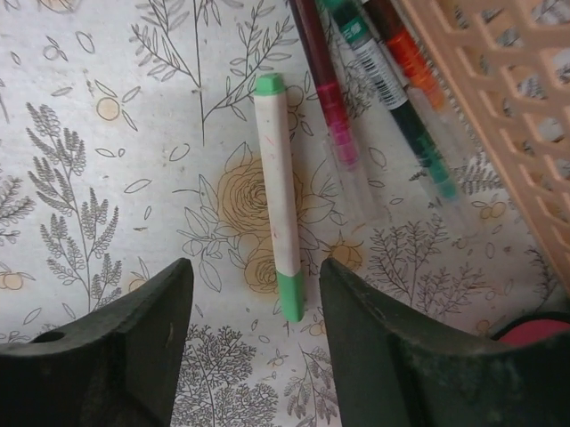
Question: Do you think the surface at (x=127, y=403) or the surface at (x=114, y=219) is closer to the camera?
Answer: The closer one is the surface at (x=127, y=403).

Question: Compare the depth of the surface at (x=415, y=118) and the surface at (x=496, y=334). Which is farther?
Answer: That's the surface at (x=496, y=334).

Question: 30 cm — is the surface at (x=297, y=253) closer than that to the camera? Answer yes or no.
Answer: yes

